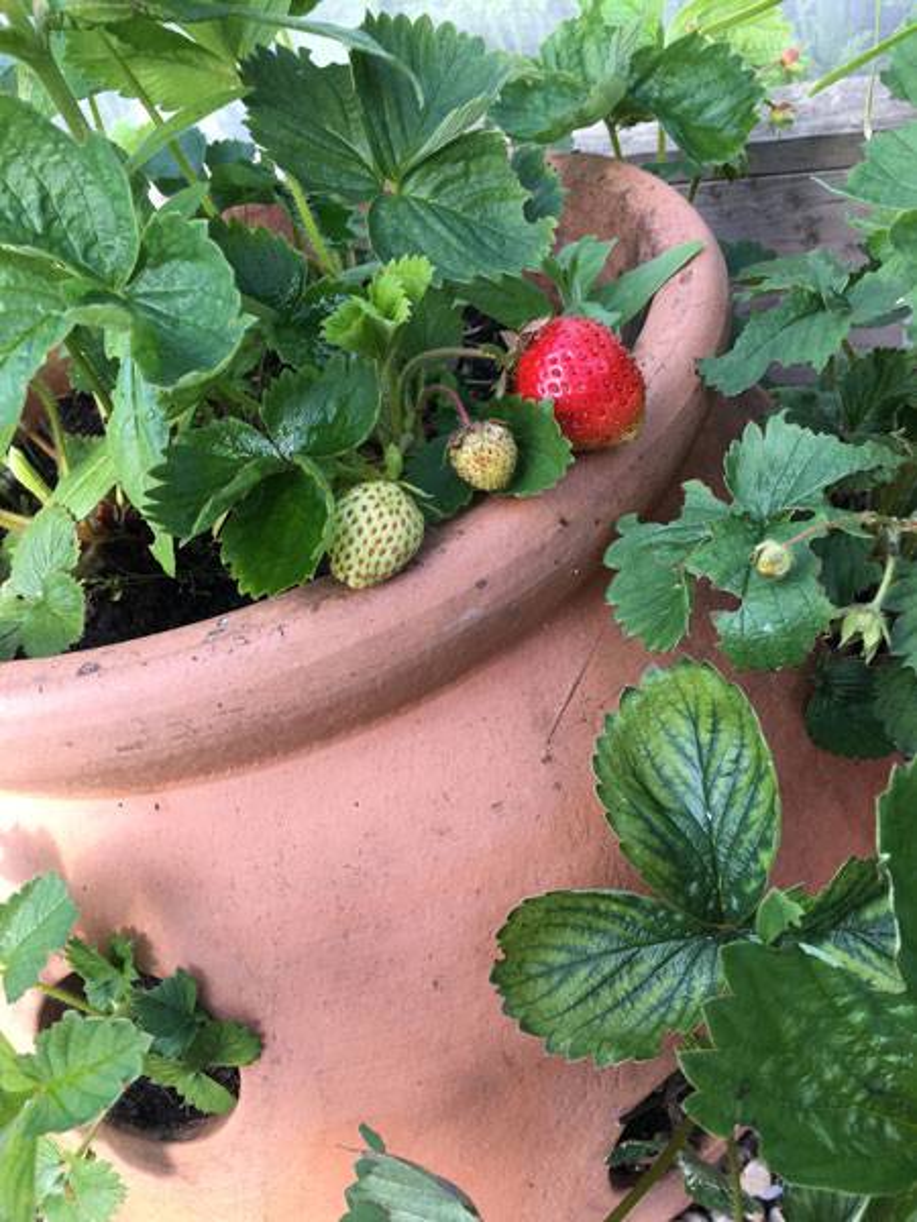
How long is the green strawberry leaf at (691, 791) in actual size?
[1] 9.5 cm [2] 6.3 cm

2

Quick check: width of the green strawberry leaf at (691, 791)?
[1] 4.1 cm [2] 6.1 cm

1

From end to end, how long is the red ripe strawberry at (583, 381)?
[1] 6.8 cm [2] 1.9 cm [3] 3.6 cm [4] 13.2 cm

3

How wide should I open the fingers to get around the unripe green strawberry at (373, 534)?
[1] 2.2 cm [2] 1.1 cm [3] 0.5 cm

1

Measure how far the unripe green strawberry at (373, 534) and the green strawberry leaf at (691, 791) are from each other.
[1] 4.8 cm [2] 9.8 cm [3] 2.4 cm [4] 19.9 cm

2

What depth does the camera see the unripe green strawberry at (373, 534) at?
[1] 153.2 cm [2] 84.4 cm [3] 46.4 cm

3

